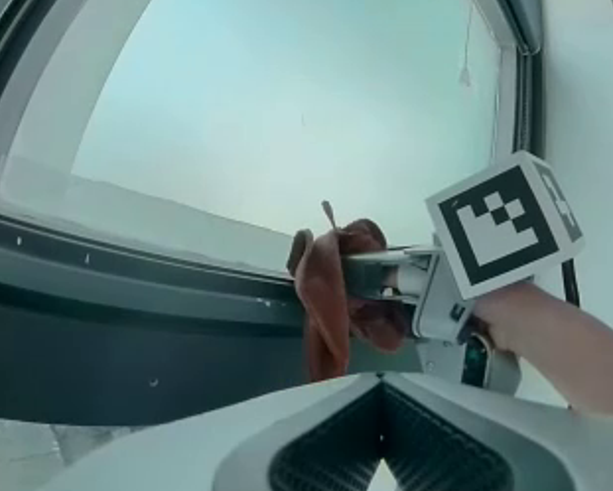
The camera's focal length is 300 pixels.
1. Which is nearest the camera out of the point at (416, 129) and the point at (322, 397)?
point at (322, 397)
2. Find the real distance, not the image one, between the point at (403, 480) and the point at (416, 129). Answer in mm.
445
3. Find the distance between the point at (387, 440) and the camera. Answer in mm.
97
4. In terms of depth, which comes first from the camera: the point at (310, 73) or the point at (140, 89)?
point at (140, 89)
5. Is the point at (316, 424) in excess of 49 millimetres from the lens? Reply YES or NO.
YES.
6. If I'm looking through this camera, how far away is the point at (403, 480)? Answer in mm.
90
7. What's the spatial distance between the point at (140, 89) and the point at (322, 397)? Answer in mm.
245
